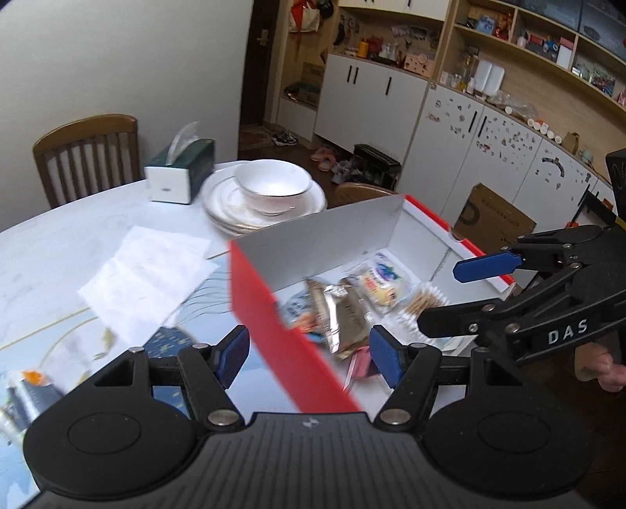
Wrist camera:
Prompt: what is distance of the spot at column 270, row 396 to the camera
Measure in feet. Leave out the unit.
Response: 0.9

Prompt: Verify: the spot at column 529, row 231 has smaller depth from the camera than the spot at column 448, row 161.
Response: yes

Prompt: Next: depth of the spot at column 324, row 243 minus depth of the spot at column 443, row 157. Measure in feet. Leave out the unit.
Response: -4.4

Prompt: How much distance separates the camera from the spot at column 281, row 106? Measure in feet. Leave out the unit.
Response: 9.2

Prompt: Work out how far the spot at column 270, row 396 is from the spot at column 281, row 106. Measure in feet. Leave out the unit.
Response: 10.1

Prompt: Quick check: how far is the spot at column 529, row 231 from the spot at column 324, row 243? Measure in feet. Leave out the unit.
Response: 5.1

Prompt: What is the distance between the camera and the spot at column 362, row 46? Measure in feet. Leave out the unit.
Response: 6.5

